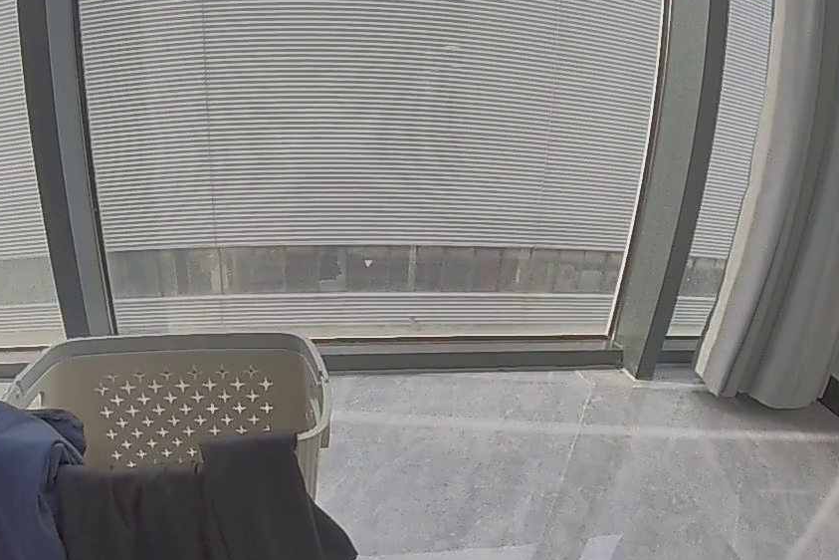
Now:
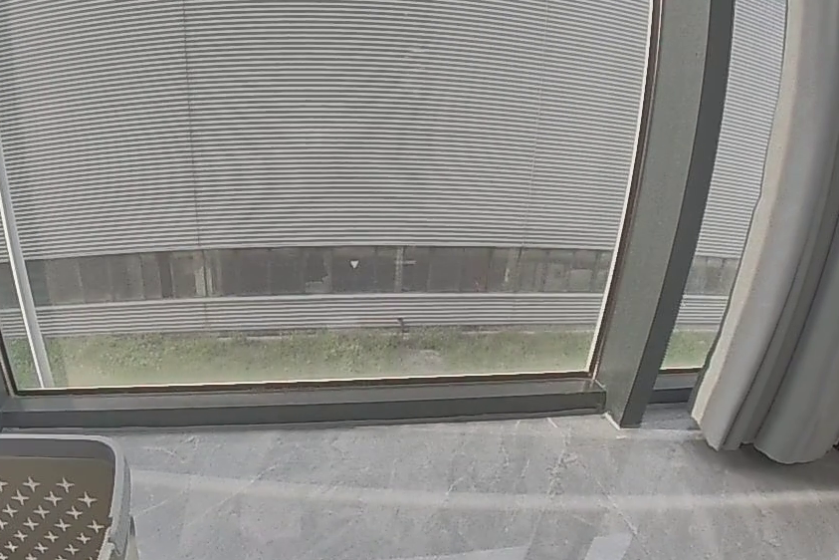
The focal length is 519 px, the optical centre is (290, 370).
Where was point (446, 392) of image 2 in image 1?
[491, 347]
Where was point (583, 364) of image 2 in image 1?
[603, 327]
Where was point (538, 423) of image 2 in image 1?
[568, 374]
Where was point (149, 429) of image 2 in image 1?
hidden
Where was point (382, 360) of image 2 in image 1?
[438, 320]
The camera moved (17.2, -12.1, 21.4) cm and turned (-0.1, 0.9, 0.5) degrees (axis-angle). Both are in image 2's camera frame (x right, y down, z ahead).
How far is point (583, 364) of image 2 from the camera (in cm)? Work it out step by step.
Same point in image 1: (603, 327)
Lens distortion: too large to triangulate
Estimated depth ≈ 121.6 cm
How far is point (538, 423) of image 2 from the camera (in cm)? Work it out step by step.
Same point in image 1: (568, 374)
Lens distortion: too large to triangulate
Estimated depth ≈ 113.0 cm
